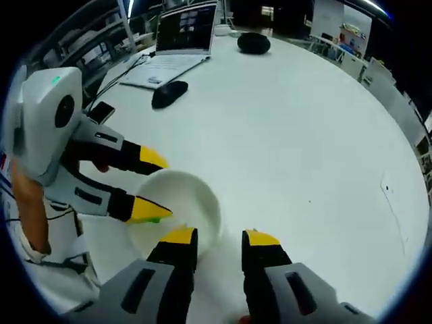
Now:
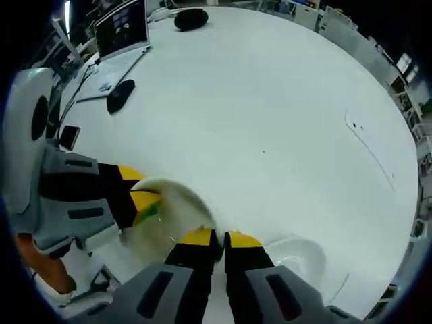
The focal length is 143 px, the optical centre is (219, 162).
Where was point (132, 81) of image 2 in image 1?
[186, 84]
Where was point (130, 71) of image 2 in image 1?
[185, 73]
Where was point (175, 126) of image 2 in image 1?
[223, 145]
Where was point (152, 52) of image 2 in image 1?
[211, 64]
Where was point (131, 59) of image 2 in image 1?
[188, 62]
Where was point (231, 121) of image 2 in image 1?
[283, 158]
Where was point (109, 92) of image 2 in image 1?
[157, 86]
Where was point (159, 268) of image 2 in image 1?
on the gripper
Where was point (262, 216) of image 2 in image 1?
hidden
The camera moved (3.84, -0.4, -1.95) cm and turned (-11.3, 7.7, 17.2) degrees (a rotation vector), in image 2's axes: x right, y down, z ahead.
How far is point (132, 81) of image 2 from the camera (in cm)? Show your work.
In image 1: (186, 84)
Lens distortion: too large to triangulate
Estimated depth ≈ 26.9 cm
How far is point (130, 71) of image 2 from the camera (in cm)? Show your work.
In image 1: (185, 73)
Lens distortion: too large to triangulate
Estimated depth ≈ 31.3 cm
